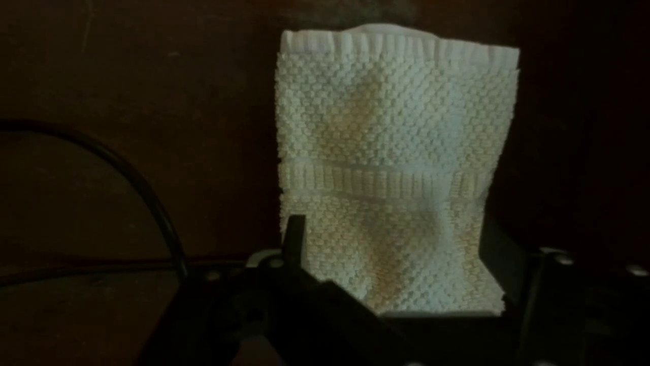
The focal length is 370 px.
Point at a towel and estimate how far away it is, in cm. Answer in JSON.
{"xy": [386, 117], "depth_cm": 17.4}
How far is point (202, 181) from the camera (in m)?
0.196
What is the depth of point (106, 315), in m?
0.197
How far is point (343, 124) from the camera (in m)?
0.179
